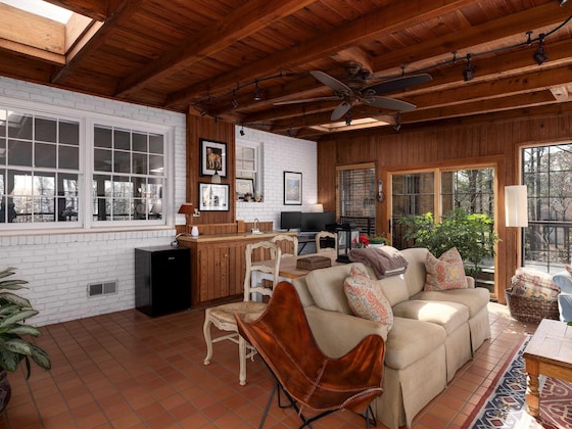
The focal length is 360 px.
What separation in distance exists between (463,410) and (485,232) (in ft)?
11.4

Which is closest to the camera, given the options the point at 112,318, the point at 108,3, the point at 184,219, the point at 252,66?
the point at 108,3

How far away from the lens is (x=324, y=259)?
138 inches

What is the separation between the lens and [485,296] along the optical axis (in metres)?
3.66

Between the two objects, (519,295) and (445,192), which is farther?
(445,192)

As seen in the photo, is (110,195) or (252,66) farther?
(110,195)

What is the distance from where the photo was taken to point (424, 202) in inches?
241

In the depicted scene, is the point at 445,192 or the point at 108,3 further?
the point at 445,192

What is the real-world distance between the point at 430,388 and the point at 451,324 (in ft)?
1.89

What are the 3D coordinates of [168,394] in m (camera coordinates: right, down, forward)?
(-0.89, 1.37, 2.76)

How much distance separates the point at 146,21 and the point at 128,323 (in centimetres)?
334

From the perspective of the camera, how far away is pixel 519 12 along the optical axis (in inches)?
106

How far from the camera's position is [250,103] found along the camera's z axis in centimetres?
483

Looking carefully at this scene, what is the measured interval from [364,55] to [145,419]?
3.59 meters

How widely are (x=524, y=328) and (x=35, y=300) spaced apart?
5.75 metres

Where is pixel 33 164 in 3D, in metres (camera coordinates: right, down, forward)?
(-2.98, -0.59, 4.34)

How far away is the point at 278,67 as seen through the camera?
3.58 m

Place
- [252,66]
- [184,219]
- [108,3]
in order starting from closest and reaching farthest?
[108,3] → [252,66] → [184,219]

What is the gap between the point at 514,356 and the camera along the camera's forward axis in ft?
11.0

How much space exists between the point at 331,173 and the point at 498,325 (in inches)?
167

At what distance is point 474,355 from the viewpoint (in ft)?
11.1

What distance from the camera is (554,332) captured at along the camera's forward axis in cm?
278

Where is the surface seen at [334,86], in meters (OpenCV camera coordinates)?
(0.40, -1.05, 2.91)
